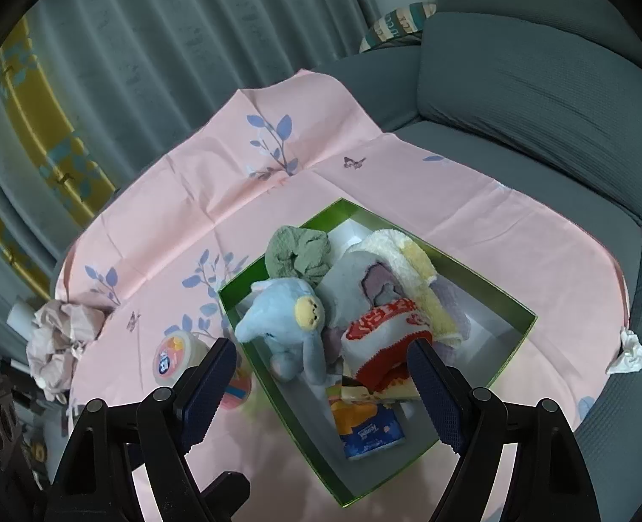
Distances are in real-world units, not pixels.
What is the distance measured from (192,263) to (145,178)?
0.905 ft

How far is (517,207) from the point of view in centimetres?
32.8

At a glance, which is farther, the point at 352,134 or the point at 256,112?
the point at 352,134

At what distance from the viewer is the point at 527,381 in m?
0.18

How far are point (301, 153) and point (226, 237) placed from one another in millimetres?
268

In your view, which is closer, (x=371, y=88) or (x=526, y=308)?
(x=526, y=308)

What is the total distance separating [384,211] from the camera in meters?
0.41

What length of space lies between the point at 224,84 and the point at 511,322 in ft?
3.68

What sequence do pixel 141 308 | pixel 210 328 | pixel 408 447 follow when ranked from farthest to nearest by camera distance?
pixel 141 308
pixel 210 328
pixel 408 447

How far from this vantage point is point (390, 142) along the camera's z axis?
0.57 metres

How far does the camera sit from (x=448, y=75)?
19.01 inches

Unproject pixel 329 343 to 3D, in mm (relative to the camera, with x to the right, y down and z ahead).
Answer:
(8, 77, 238)

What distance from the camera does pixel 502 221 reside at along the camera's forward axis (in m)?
0.32

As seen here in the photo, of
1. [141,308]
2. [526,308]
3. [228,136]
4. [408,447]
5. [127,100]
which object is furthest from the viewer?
[127,100]

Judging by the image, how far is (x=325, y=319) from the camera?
0.25 metres

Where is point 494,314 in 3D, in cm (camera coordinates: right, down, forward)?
(16.3, 4.9, 20.3)

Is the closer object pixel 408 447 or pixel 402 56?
pixel 408 447

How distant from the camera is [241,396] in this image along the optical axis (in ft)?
0.89

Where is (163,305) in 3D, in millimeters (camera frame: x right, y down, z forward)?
(-323, 89, 462)

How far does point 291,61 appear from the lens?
0.87 meters

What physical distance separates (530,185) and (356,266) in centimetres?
40.9

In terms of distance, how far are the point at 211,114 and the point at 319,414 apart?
1075mm

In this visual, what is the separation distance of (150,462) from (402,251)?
25.3 centimetres
